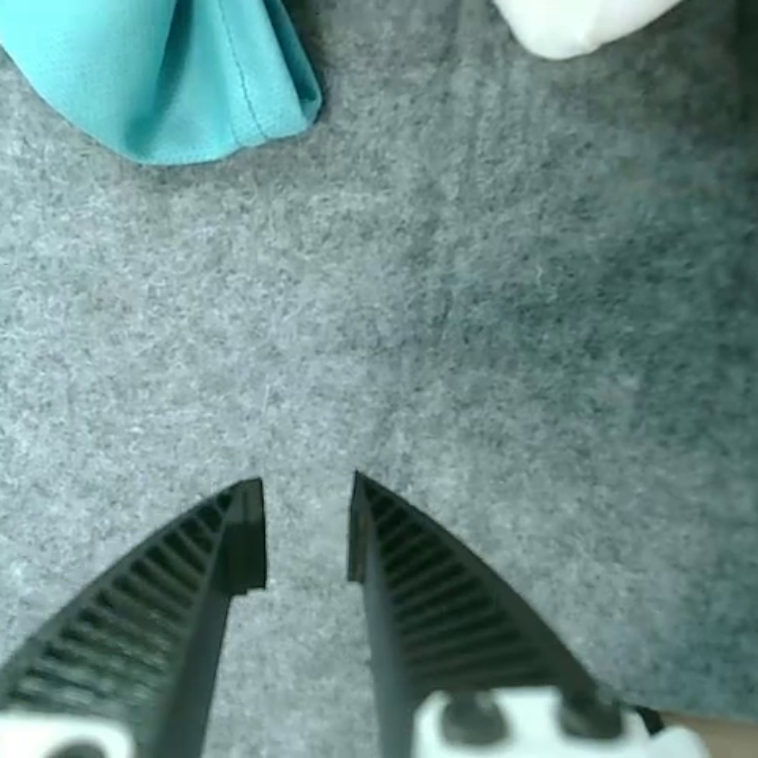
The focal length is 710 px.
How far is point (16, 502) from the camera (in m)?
0.20
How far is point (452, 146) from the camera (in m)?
0.16
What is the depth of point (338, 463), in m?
0.18
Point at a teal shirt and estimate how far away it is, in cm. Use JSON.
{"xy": [165, 79], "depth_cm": 16.1}
